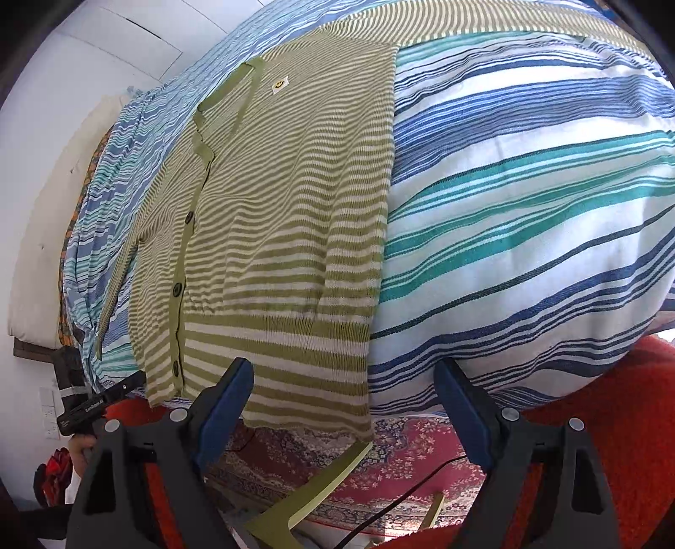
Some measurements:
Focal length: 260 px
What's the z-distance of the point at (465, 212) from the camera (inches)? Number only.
3.9
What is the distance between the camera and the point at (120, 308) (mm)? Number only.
375
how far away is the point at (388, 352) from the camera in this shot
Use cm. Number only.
10.7
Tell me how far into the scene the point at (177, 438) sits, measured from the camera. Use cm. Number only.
5.6
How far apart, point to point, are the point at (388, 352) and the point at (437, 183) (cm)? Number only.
8.1
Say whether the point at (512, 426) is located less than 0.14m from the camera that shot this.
Yes
